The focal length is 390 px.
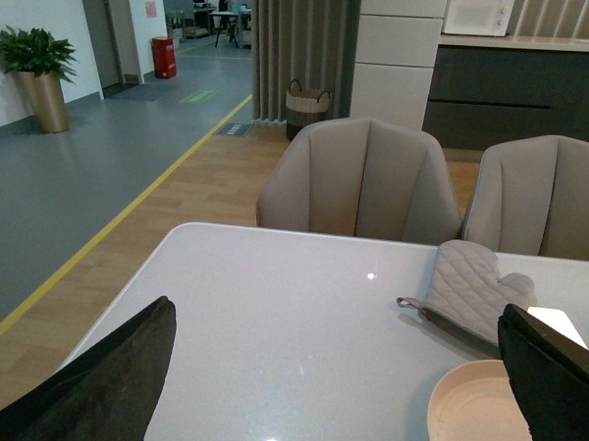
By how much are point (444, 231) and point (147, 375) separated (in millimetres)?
820

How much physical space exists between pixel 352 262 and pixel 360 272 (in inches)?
1.46

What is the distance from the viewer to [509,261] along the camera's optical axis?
73.7 centimetres

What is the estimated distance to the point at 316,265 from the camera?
2.342 ft

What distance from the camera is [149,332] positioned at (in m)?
0.084

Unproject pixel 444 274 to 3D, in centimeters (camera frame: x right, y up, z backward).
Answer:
(24.7, -9.0, -64.1)

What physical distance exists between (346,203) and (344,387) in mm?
514

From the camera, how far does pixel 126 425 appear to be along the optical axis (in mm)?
76

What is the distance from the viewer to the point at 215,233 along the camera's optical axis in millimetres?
804

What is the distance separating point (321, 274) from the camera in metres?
0.689

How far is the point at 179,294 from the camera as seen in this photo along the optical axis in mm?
635

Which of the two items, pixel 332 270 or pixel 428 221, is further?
pixel 428 221

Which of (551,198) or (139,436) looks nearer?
(139,436)

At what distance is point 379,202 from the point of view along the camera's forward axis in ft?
2.968

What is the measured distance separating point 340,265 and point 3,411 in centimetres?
66.7

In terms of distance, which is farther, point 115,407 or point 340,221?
point 340,221

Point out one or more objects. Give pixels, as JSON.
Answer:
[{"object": "potted green plant", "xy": [34, 74]}]

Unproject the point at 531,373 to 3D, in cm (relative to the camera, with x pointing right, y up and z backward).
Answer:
(5.2, -3.4, -8.4)
